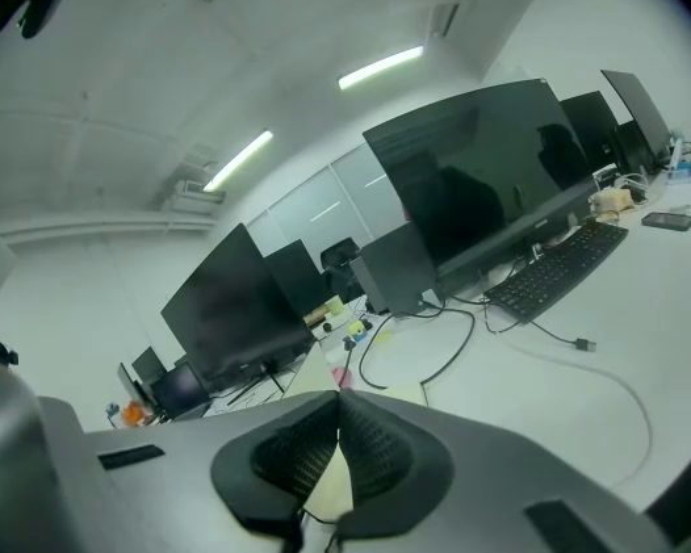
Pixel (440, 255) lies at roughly 43.2 cm from the camera.
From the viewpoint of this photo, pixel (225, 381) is 76.6 cm away.
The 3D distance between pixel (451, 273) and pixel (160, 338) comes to 323.9 cm.
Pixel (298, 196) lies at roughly 325.0 cm from the camera.
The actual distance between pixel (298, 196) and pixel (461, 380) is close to 349.0 cm.
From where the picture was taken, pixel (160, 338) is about 199.7 cm away.
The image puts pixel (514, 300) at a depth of 34.2 cm.
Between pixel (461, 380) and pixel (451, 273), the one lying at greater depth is pixel (451, 273).
